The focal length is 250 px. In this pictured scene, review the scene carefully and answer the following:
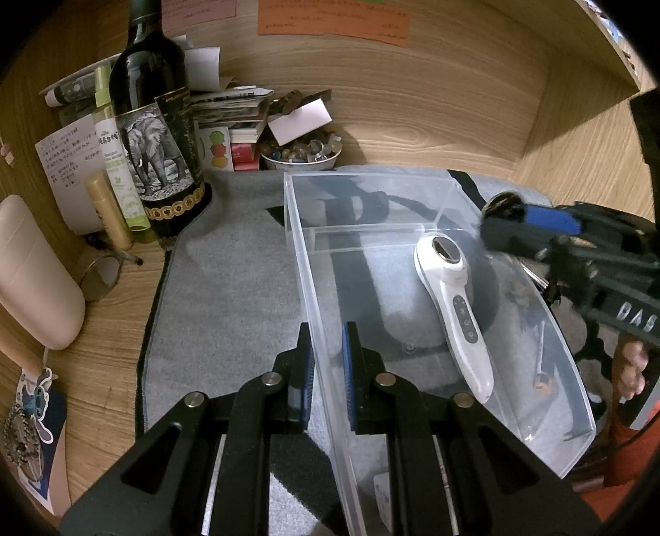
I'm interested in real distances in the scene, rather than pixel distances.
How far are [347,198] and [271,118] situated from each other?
0.153m

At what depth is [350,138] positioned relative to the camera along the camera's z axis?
361 millimetres

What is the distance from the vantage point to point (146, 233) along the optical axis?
0.772 ft

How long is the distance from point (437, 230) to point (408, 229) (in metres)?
0.032

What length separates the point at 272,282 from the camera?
0.690 feet

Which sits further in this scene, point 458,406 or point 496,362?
point 496,362

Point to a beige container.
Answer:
(33, 276)

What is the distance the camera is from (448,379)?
165 millimetres

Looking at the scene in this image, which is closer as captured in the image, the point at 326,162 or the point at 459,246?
the point at 459,246

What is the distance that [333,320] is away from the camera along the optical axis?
192mm

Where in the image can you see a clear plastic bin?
[429,194]

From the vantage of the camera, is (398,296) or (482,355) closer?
(482,355)

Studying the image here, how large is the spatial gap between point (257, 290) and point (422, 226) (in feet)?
0.578

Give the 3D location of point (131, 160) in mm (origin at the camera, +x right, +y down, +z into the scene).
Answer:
(-163, -88, 147)

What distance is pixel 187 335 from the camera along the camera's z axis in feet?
0.562

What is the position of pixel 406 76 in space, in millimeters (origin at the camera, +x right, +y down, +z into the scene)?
(114, -284, 286)

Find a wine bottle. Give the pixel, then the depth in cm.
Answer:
(157, 136), 14.3 cm

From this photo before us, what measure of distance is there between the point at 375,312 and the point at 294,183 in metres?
0.120

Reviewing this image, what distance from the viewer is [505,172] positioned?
42.7 centimetres

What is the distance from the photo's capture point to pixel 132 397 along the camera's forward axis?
0.135 m
